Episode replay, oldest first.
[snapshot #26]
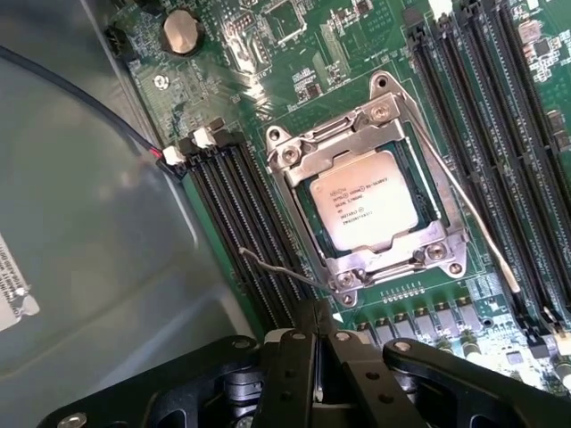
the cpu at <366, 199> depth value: 6.5 in
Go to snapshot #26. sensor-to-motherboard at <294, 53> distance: 6.6 in
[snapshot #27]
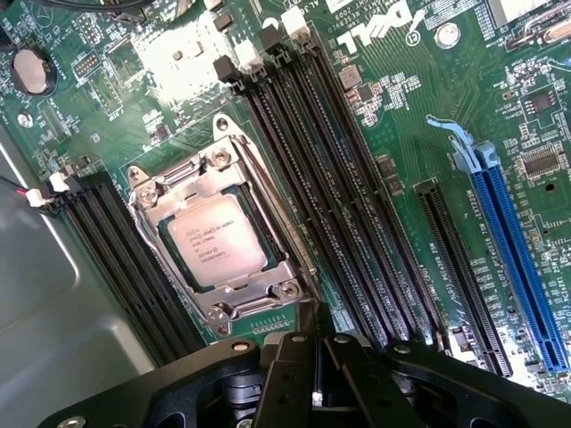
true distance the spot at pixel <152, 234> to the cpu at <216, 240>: 1.5 in
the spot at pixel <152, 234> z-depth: 7.1 in
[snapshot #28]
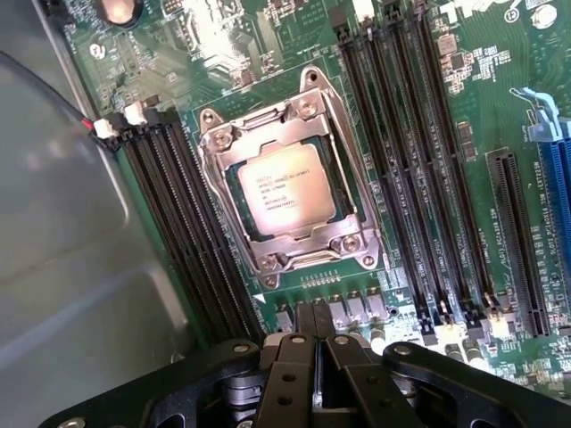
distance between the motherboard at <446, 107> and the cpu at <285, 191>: 3.2 in
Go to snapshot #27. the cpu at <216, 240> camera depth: 6.6 in
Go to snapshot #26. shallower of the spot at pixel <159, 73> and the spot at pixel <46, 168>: The spot at pixel <46, 168>
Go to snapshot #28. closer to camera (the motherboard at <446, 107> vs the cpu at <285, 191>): The motherboard
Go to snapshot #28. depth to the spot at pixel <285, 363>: 3.6 in
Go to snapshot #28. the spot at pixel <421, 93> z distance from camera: 5.9 in
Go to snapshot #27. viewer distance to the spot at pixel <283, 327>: 7.2 in
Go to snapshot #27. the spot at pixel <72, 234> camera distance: 8.0 in
